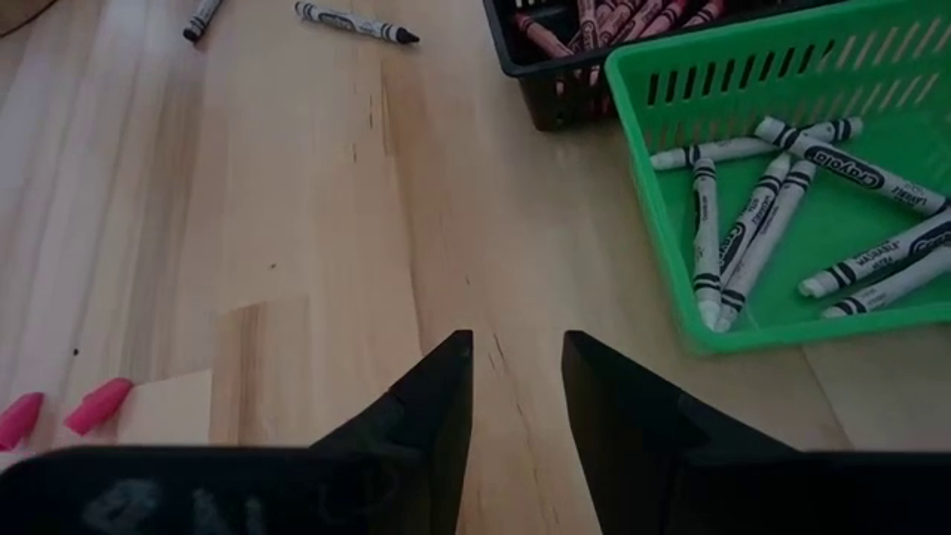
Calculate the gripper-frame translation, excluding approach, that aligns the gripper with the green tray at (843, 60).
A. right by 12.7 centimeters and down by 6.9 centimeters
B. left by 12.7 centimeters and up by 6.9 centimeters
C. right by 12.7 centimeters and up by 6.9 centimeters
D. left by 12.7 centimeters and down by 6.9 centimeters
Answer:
C.
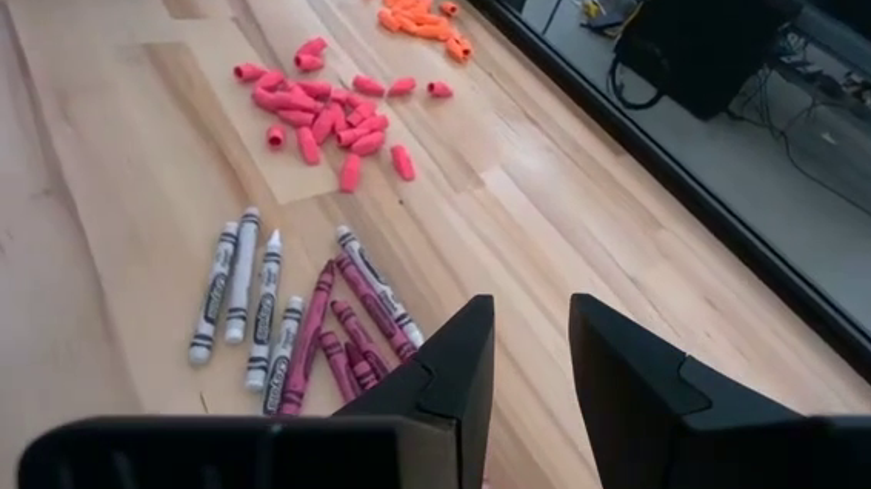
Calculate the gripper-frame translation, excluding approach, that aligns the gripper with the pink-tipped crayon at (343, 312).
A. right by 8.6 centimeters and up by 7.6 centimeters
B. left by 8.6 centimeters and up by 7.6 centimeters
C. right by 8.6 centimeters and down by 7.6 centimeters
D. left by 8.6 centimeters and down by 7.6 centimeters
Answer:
D.
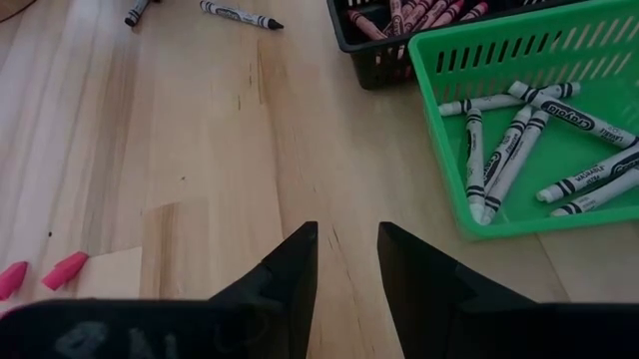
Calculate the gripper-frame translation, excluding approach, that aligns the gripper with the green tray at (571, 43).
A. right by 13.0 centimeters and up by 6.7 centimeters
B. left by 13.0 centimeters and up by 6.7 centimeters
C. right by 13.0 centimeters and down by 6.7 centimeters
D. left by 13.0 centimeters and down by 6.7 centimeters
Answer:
A.
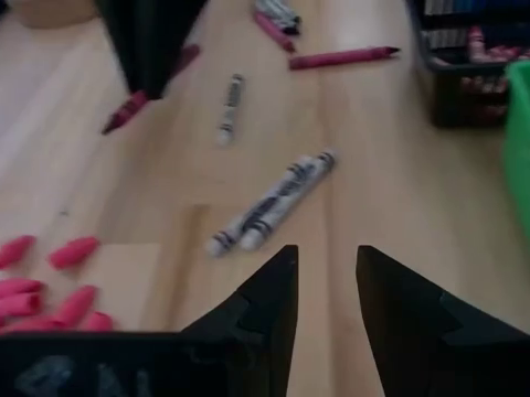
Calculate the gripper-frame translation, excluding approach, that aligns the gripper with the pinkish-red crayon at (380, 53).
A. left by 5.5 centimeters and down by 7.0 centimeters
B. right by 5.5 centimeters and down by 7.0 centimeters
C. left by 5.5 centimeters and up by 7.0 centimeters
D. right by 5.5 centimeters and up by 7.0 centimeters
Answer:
D.
